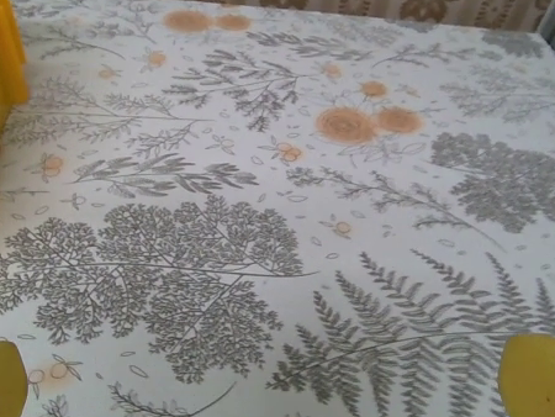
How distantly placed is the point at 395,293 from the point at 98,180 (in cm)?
17.7

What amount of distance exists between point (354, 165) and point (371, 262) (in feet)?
0.244

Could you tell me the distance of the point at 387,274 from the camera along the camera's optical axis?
25.8 cm

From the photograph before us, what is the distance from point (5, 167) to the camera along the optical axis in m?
0.274

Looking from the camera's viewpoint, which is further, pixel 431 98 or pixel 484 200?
pixel 431 98

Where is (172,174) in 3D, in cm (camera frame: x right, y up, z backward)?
(-6.3, 2.0, -28.7)

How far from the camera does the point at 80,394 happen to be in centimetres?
19.9

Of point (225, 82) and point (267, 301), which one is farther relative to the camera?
point (225, 82)

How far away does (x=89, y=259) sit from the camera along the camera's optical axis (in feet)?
0.791

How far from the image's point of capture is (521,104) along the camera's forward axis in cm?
38.3

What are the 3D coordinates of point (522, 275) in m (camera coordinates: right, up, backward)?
(0.133, -0.036, -0.268)

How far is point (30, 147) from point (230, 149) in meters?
0.123

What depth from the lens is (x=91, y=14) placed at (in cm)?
40.1

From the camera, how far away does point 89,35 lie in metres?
0.380

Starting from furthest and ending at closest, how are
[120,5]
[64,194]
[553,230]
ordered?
[120,5]
[553,230]
[64,194]

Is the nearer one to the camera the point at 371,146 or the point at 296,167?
the point at 296,167

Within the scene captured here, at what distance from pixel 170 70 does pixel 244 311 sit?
8.20 inches

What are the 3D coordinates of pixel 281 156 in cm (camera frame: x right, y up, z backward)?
(0.3, 3.4, -30.9)

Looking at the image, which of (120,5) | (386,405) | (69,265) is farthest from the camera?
(120,5)

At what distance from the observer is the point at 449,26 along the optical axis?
0.460 metres

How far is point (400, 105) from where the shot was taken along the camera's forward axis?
14.23 inches

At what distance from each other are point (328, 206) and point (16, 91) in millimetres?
216

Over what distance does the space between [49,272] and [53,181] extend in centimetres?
6.3
